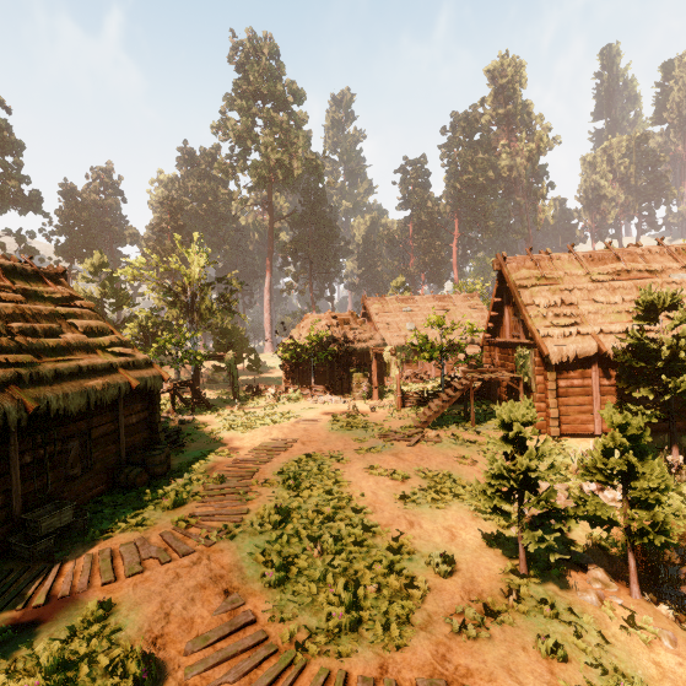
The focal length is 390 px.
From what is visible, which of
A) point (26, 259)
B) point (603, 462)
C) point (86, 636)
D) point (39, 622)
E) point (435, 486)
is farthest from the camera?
point (26, 259)

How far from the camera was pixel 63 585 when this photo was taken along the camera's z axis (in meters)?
7.48

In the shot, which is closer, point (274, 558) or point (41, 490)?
point (274, 558)

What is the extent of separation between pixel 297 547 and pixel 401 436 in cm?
844

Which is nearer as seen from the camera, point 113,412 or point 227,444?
point 113,412

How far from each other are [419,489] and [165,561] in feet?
24.2

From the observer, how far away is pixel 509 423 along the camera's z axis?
8.47 meters

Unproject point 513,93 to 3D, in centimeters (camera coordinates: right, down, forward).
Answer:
(3307, -4865, 7771)

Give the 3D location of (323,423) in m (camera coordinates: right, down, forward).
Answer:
(-1.04, 4.07, 19.78)

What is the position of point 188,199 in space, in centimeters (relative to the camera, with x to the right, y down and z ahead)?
(-2695, -2492, 6649)

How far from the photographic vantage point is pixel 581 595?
7855 millimetres

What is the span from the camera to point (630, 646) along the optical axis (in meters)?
6.90

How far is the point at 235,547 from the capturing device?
29.2 feet

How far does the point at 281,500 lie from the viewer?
11217 mm

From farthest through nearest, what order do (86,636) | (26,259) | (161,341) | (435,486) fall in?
(161,341) → (26,259) → (435,486) → (86,636)

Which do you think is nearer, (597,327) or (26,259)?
(26,259)

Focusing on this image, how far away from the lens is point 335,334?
30.4 metres

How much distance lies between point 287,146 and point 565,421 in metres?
63.5

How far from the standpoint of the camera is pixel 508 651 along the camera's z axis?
6636 mm

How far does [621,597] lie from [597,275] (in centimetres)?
1447

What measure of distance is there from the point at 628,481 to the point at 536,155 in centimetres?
7919

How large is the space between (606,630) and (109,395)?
13322 mm

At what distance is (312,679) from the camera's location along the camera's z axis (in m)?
6.05
